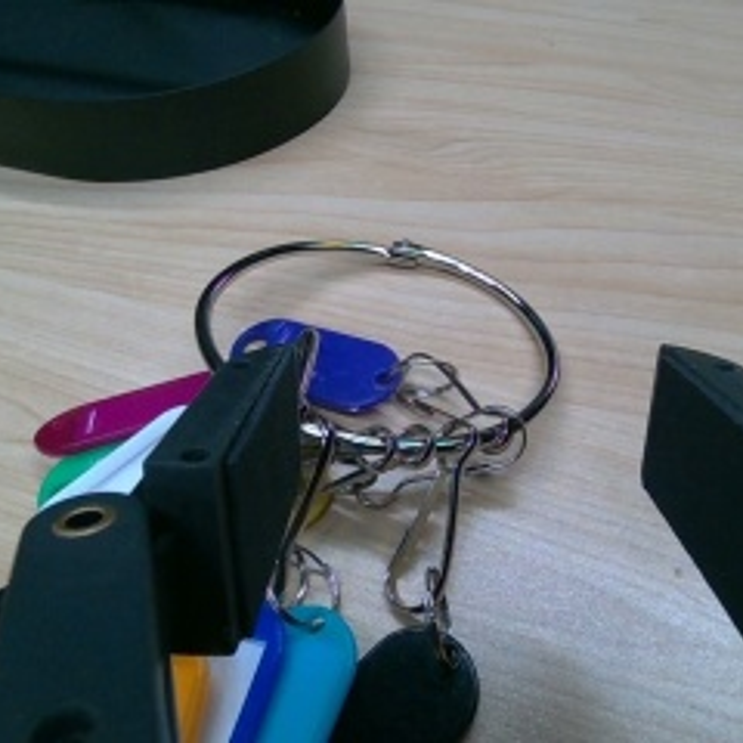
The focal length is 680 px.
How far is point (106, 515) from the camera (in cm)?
6.6
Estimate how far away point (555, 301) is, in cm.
19.0
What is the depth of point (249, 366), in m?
0.094
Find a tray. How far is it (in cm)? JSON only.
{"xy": [4, 66], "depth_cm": 29.3}
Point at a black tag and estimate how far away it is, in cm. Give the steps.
Position in the image: (413, 695)
Edges: (354, 684), (478, 684)
Size in pixels = 478 − 354 = 124 px
Physical size ≈ 2.2 cm
Depth = focal length × physical size ÷ size in pixels = 680 × 2.2 ÷ 124 = 12.1 cm
